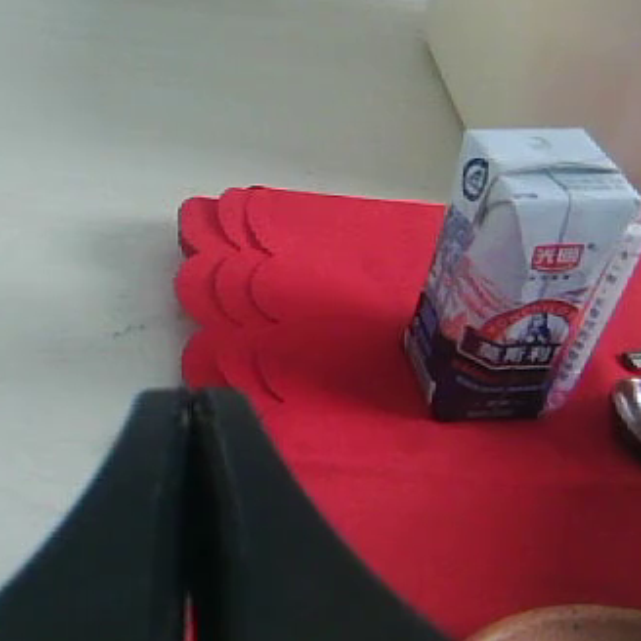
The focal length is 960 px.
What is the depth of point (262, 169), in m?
0.494
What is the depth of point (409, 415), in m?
0.349
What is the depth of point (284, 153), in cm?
50.8
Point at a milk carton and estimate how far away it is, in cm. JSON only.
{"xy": [542, 212], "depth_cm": 29.1}
